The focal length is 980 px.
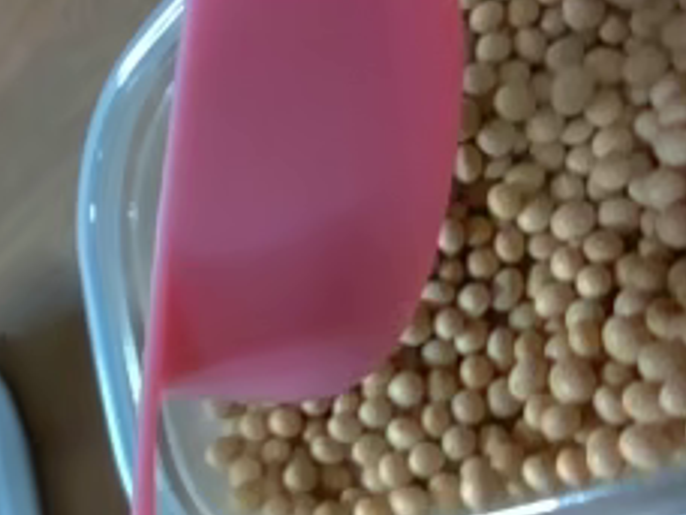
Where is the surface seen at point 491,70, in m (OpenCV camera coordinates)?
(0.024, -0.032, 0.182)

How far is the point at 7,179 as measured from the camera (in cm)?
39.4

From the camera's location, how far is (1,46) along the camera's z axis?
1.311 feet

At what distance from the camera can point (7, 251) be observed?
39.2 cm

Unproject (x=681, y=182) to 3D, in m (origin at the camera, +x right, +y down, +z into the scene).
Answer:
(0.049, -0.011, 0.162)

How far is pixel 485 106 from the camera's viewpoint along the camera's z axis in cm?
18.2

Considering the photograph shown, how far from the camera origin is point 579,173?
17.1cm

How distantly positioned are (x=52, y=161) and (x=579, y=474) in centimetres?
26.6

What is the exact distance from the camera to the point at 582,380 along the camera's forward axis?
16.2 cm

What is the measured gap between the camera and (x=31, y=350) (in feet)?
1.224

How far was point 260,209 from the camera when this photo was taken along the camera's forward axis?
0.108 meters

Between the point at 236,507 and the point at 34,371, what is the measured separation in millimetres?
212

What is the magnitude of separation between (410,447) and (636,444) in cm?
4.0

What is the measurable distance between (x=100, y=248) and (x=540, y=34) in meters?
0.094

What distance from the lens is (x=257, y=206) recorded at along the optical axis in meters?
0.108

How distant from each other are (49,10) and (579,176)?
0.868ft

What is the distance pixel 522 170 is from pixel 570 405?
0.041 meters

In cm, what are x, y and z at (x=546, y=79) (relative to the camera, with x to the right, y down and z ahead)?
(3.2, -2.9, 17.7)
